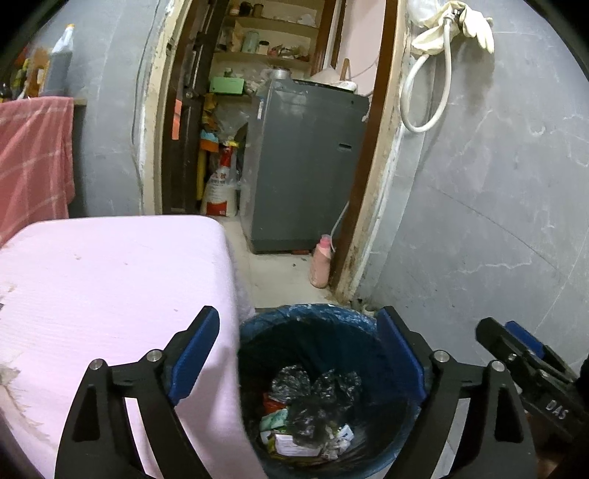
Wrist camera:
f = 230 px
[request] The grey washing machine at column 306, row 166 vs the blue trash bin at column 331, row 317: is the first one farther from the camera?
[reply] Yes
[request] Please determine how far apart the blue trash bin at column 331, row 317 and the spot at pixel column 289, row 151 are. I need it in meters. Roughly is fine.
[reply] ~0.79 meters
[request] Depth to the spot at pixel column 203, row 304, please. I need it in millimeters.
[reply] I'd say 169 millimeters.
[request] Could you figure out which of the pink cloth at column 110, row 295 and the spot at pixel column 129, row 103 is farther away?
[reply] The spot at pixel column 129, row 103 lies farther out.
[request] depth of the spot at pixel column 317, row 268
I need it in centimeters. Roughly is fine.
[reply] Somewhere near 98 centimeters.
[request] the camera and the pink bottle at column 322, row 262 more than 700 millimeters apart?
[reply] Yes
